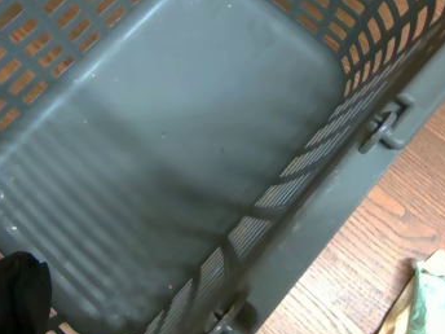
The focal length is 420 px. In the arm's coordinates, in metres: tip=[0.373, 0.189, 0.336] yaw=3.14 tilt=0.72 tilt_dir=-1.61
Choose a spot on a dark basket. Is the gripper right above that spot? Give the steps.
Dark basket: pixel (166, 128)
Going straight down, the gripper lands at: (239, 267)
Error right in the picture ≈ -0.073 m
Error up in the picture ≈ 0.123 m
Picture right, in the arm's axes = (cos(yaw), sin(yaw)) = (cos(3.14), sin(3.14)) = (-1.000, 0.002)
Picture up, in the arm's axes = (-sin(yaw), cos(yaw)) = (-0.002, -1.000)
Move = error right × picture right + error up × picture up = -0.073 × (-1.000, 0.002) + 0.123 × (-0.002, -1.000) = (0.073, -0.123) m
Target = tip + move = (0.373, 0.189) + (0.073, -0.123) = (0.446, 0.066) m
Length of the move = √(0.073² + (-0.123)²) = 0.143 m
Lined up (within 0.02 m)? 0.143 ≥ 0.02, so no
